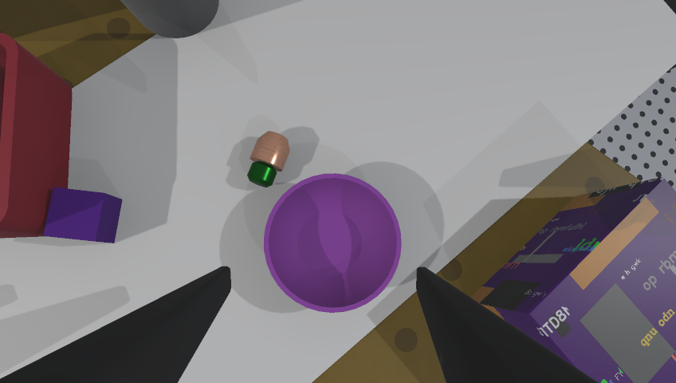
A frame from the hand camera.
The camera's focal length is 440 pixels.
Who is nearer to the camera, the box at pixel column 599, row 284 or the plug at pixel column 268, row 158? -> box
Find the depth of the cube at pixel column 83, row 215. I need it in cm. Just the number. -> 26.0
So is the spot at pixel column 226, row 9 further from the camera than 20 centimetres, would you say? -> Yes.
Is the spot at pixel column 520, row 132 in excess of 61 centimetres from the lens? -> No.
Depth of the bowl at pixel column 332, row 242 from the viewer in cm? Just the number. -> 29.8
